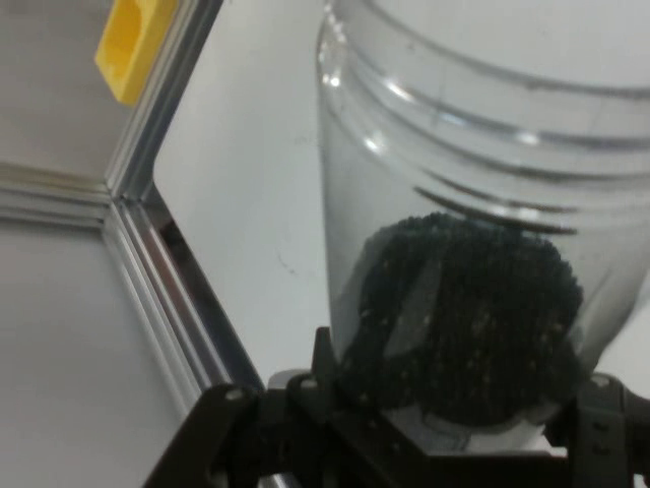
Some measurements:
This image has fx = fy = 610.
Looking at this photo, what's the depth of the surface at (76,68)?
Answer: approx. 136.2 cm
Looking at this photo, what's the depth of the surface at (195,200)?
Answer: approx. 70.4 cm
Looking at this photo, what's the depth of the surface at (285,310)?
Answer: approx. 58.4 cm
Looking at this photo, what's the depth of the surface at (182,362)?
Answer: approx. 74.8 cm
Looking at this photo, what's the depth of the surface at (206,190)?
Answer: approx. 69.0 cm
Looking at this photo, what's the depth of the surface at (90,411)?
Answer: approx. 69.1 cm
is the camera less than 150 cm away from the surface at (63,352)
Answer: yep
